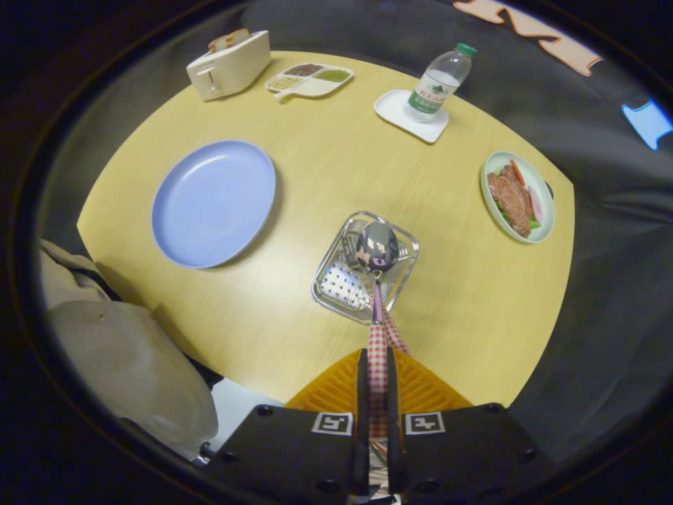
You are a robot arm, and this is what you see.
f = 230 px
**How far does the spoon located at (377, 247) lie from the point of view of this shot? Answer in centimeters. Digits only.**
18.5

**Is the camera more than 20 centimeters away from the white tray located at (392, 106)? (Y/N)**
Y

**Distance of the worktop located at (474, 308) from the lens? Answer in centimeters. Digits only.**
29.5

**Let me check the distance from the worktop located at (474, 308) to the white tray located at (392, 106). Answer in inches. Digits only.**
17.3

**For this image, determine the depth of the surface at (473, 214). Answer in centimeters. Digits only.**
32.0

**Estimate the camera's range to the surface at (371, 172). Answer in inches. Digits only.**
12.9

